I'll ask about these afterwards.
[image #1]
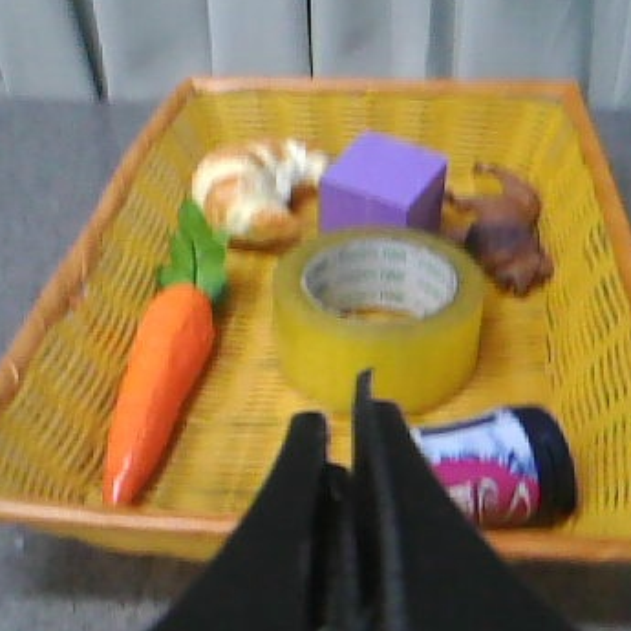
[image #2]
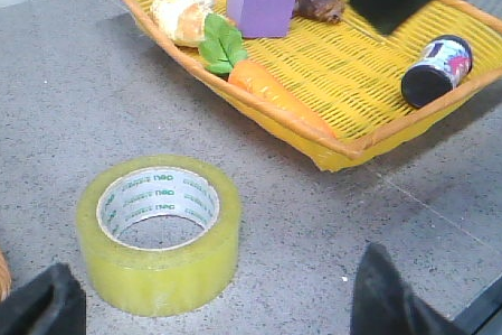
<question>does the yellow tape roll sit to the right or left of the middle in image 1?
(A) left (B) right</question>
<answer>B</answer>
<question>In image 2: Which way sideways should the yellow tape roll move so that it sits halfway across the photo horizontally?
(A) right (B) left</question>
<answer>A</answer>
